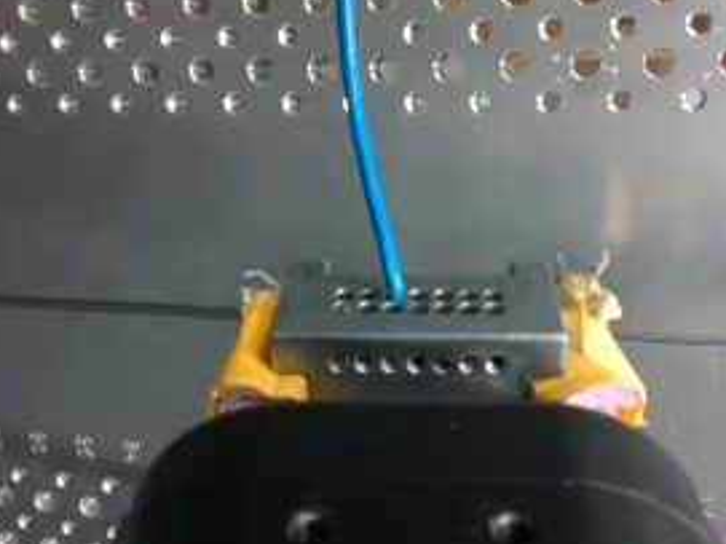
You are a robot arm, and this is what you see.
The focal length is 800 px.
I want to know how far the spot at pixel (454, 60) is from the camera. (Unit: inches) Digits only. 10.2
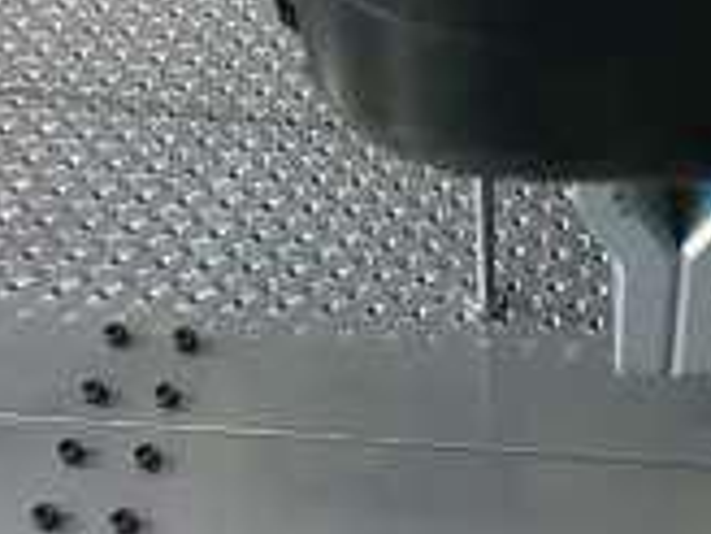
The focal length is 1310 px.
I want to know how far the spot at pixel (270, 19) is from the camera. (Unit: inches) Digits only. 29.3
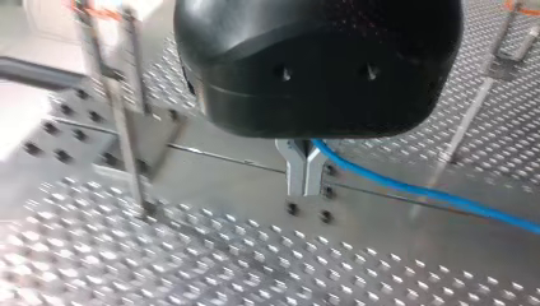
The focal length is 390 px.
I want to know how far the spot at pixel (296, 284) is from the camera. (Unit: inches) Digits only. 11.5
